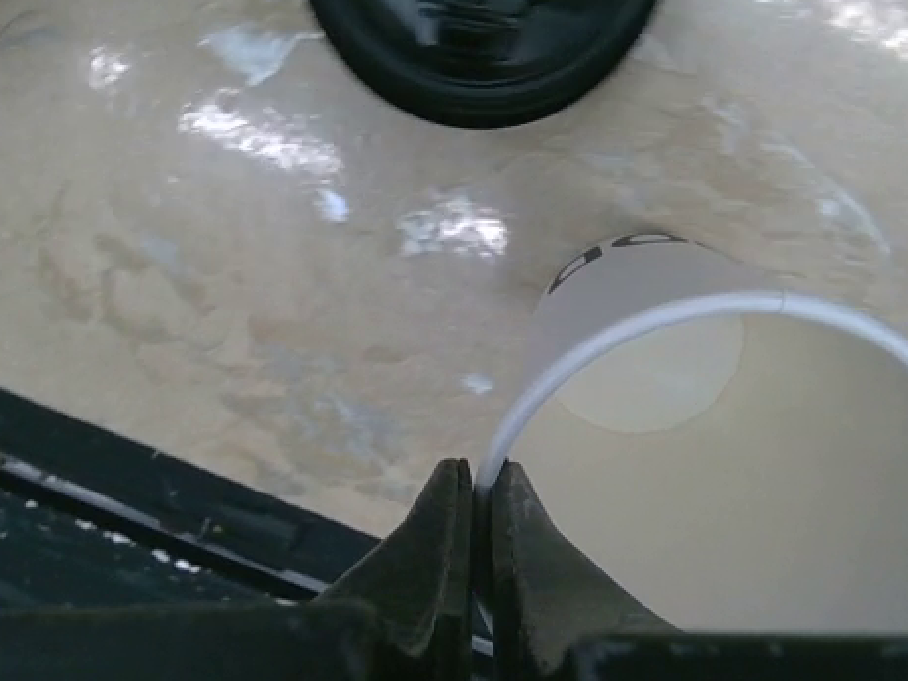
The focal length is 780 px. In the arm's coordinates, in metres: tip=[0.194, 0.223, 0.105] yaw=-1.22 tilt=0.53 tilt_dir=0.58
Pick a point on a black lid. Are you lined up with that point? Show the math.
Black lid: pixel (482, 12)
Going straight down, the gripper lands at: (530, 332)
Error right in the image ≈ -0.011 m
Error up in the image ≈ 0.088 m
Image right, in the arm's axes = (cos(yaw), sin(yaw)) = (cos(-1.22), sin(-1.22)) = (0.344, -0.939)
Image up, in the arm's axes = (-sin(yaw), cos(yaw)) = (0.939, 0.344)
Move = error right × image right + error up × image up = -0.011 × (0.344, -0.939) + 0.088 × (0.939, 0.344) = (0.079, 0.041) m
New position = tip + move = (0.194, 0.223) + (0.079, 0.041) = (0.273, 0.264) m
Length of the move = √(0.079² + 0.041²) = 0.089 m
Lined up (within 0.02 m)? 0.089 ≥ 0.02, so no
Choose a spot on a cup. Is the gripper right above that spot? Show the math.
Cup: pixel (745, 447)
Going straight down, the gripper lands at: (530, 332)
Error right in the image ≈ 0.063 m
Error up in the image ≈ -0.024 m
Image right, in the arm's axes = (cos(yaw), sin(yaw)) = (cos(-1.22), sin(-1.22)) = (0.344, -0.939)
Image up, in the arm's axes = (-sin(yaw), cos(yaw)) = (0.939, 0.344)
Move = error right × image right + error up × image up = 0.063 × (0.344, -0.939) + (-0.024) × (0.939, 0.344) = (-0.001, -0.067) m
New position = tip + move = (0.194, 0.223) + (-0.001, -0.067) = (0.193, 0.156) m
Length of the move = √((-0.001)² + (-0.067)²) = 0.067 m
Lined up (within 0.02 m)? 0.067 ≥ 0.02, so no
